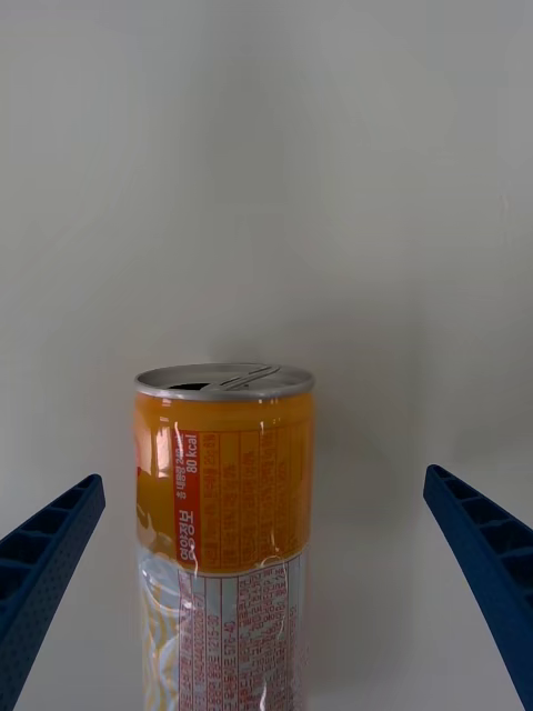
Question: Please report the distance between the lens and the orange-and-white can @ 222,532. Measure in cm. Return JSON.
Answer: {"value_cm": 10.7}

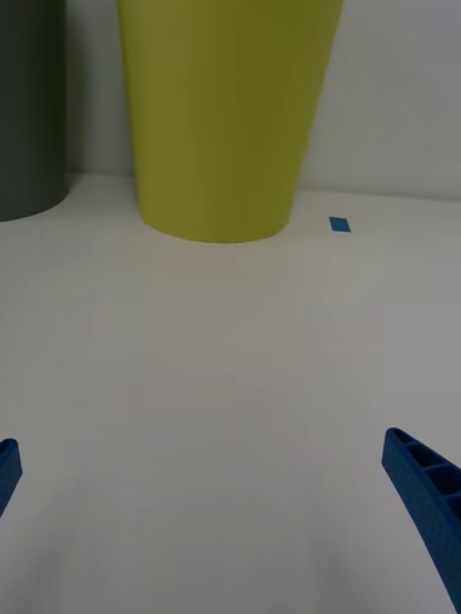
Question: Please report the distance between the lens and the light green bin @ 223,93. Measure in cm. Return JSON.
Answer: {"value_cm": 37.6}

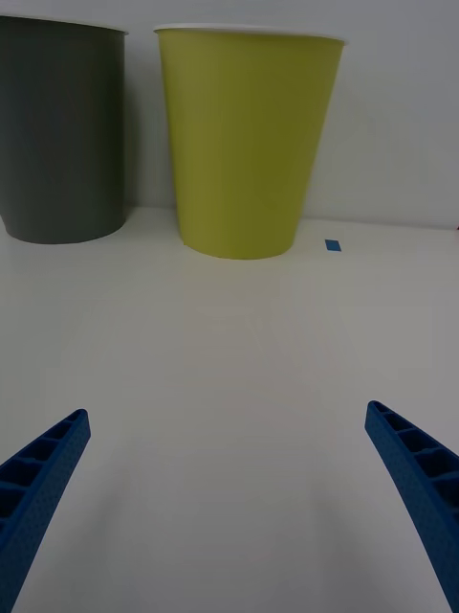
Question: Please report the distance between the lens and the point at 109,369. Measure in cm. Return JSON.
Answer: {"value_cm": 28.4}

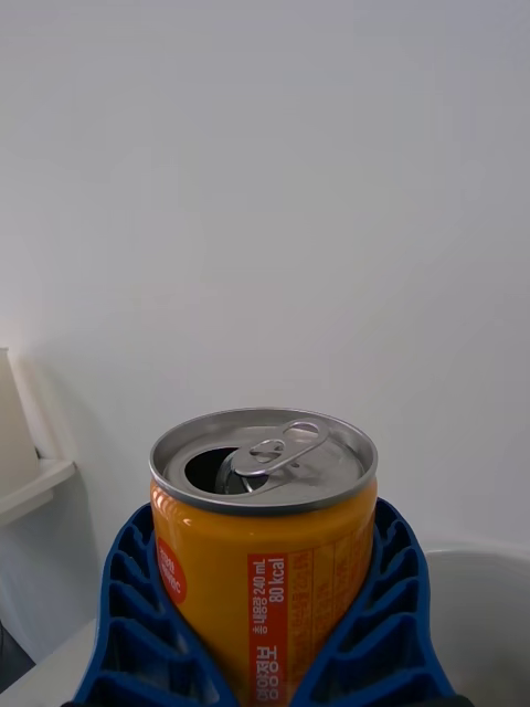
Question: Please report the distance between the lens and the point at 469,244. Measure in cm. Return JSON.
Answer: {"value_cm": 24.0}

